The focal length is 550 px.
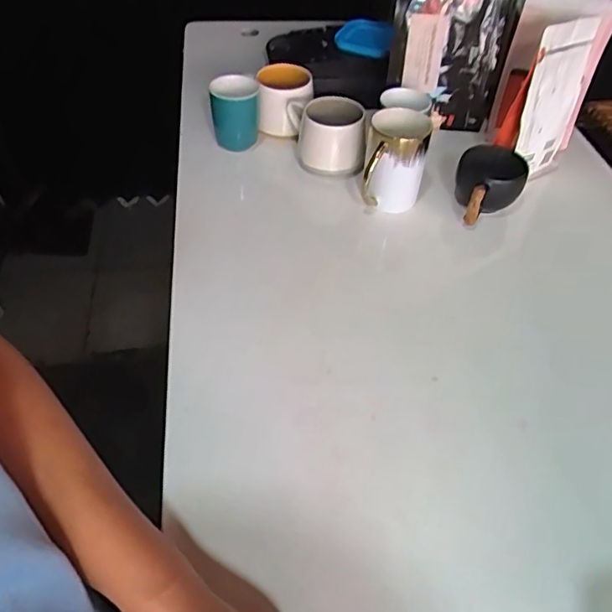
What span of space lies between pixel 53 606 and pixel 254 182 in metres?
0.63

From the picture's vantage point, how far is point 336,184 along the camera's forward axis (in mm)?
719

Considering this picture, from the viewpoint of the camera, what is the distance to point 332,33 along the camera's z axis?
2.819ft

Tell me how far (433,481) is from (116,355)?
1.42m

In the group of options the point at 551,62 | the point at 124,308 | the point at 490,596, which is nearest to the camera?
the point at 490,596

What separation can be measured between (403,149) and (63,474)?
0.47 meters

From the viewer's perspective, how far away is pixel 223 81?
719 mm

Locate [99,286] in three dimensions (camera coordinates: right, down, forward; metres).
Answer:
(-0.699, -0.067, 1.852)

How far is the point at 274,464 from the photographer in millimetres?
449

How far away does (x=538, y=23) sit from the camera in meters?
0.66

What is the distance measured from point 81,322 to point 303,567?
158.6 cm

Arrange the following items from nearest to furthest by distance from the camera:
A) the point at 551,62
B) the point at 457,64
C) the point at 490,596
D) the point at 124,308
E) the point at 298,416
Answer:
1. the point at 490,596
2. the point at 298,416
3. the point at 551,62
4. the point at 457,64
5. the point at 124,308

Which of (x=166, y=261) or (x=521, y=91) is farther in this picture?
(x=166, y=261)

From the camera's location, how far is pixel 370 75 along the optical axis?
2.659 feet

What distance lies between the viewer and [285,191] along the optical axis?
2.535ft

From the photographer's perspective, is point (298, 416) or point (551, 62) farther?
point (551, 62)

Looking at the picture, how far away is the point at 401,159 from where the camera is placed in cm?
61.9

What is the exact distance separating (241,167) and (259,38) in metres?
0.36

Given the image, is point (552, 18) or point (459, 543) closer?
point (459, 543)

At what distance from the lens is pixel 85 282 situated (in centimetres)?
188.4

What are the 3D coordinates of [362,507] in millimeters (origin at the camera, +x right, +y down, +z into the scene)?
(45, 159, 431)

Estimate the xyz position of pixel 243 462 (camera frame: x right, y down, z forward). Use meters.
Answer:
(-0.051, 0.129, 0.450)

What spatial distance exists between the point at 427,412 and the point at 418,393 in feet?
0.06
